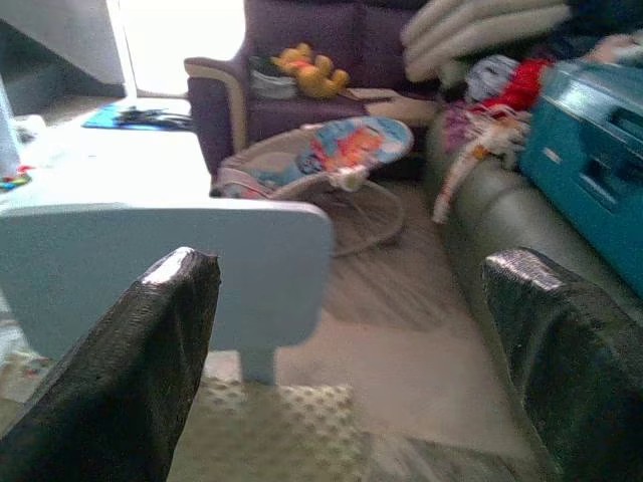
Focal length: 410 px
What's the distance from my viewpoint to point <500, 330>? The range from the camera to point <500, 330> is 0.096 metres.
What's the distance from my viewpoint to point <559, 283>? The range from the camera to point <559, 283> is 0.079 metres.
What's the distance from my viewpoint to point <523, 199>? The range from the camera to point <523, 199> is 0.942 metres.
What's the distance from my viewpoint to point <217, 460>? The range from the camera to point <217, 460> is 0.452 metres.
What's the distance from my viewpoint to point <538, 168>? The range from the camera to point <538, 168> is 0.940 metres.
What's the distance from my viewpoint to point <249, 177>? The range from the camera to point <249, 177> is 1.452 metres.
